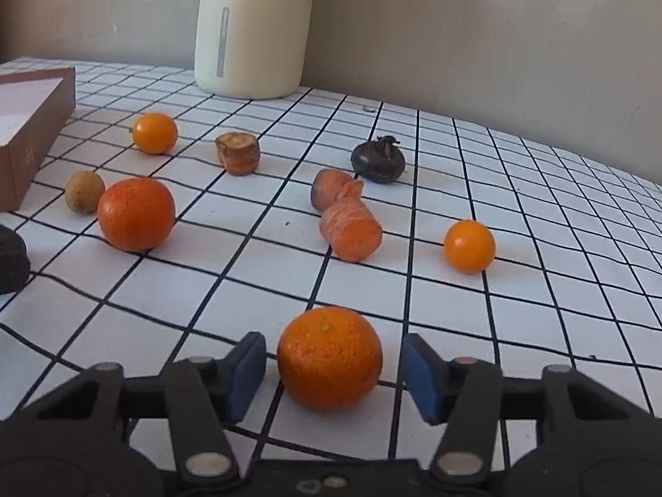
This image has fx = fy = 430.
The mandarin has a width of 1.5 in.
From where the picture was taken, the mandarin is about 5.7 in away.
